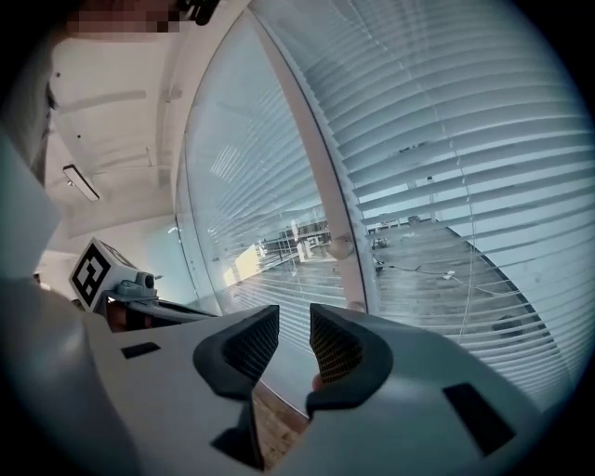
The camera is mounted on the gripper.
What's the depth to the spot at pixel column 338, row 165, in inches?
Depth: 7.0 inches.
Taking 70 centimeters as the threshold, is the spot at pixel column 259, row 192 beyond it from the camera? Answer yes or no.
No
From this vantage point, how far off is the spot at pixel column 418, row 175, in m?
Estimated at 0.126 meters.
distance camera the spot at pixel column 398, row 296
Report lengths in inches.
Close to 6.6 inches.
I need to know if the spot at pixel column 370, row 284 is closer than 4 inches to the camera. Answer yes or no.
No
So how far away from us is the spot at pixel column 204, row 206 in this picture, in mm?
It's roughly 667 millimeters from the lens.
